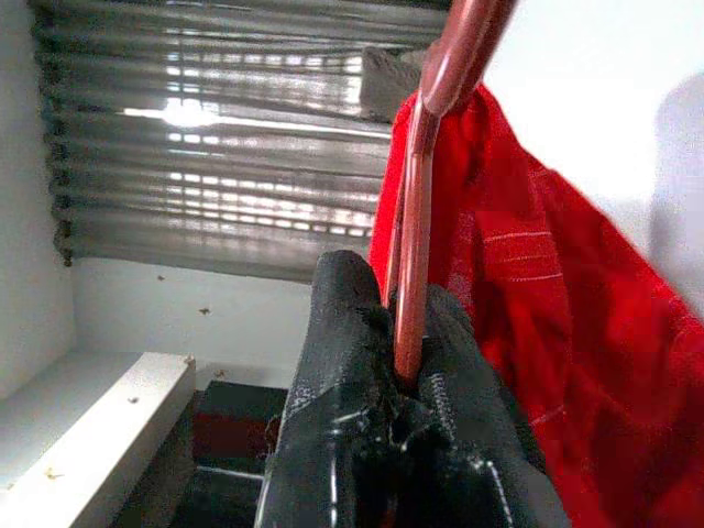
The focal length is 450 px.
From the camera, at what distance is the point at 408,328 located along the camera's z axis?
63mm

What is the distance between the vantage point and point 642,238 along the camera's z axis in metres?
0.191

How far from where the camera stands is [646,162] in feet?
0.656

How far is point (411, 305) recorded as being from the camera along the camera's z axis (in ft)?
0.207

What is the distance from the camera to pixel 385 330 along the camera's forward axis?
67 millimetres

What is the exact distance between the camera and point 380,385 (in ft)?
0.189

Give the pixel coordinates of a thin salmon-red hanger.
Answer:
[417,274]

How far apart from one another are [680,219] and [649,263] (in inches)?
0.82

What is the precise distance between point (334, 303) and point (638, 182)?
0.192 meters

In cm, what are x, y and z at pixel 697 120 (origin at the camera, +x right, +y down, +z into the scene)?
(13.7, -5.6, 17.5)

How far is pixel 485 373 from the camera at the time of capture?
0.062 meters

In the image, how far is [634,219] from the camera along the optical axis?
0.198m

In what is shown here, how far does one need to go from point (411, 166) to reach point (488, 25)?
0.022 m

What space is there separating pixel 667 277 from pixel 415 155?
0.157 metres

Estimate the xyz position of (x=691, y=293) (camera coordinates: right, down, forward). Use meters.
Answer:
(0.125, 0.012, 0.163)
